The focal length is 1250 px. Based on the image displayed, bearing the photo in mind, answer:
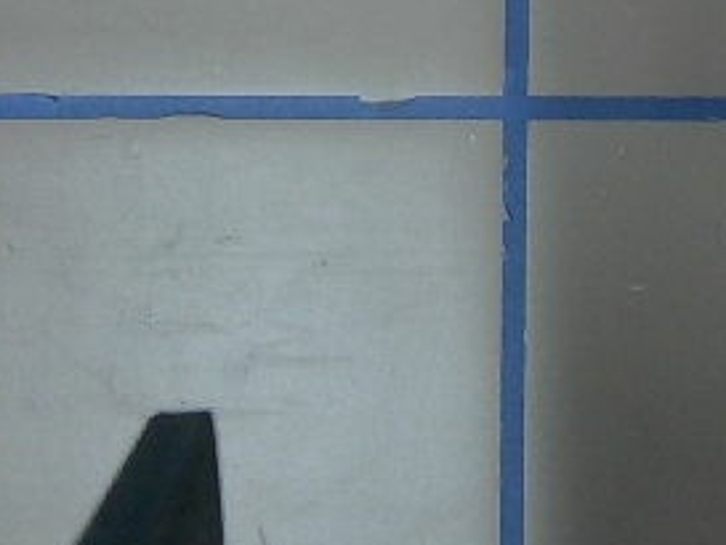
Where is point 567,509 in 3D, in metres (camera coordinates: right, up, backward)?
(0.086, -0.098, -0.526)

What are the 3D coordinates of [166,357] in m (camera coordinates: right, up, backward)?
(-0.080, -0.034, -0.534)

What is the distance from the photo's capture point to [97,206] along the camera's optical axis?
525 millimetres

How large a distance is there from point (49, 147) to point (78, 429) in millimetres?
118

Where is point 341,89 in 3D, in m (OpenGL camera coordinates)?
(-0.009, 0.074, -0.504)

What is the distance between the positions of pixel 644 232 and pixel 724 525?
0.420 ft

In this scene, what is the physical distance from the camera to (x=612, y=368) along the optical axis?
0.513 m

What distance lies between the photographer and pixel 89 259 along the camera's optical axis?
1.737 ft

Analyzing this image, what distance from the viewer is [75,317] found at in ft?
1.755

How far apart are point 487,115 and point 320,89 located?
0.069m

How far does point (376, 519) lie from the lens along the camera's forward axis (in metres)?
0.537

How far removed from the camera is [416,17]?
495mm

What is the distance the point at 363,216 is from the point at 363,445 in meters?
0.096

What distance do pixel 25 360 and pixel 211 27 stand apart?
15.9cm

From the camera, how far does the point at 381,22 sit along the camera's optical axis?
1.631ft

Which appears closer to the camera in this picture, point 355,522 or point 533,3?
point 533,3

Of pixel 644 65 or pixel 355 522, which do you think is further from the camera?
pixel 355 522

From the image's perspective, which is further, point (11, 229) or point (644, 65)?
point (11, 229)

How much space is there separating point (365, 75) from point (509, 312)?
11.3 cm

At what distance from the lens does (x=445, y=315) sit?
51.7 cm

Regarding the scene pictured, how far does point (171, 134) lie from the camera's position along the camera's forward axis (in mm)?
516
